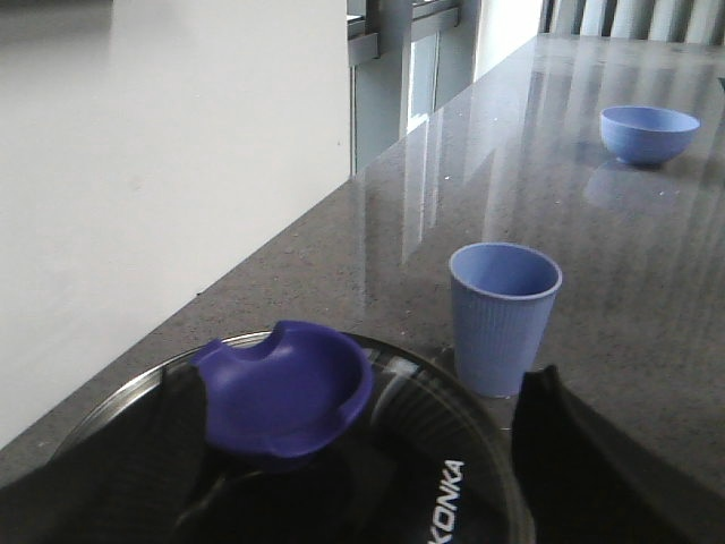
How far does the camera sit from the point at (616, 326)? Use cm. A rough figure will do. 52 centimeters
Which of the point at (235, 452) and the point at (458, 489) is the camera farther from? the point at (458, 489)
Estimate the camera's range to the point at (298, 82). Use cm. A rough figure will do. 64 centimeters
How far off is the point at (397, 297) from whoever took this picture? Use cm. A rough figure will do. 56 centimeters
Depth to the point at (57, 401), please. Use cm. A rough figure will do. 43 centimeters
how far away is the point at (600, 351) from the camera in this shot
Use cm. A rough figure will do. 49 centimeters
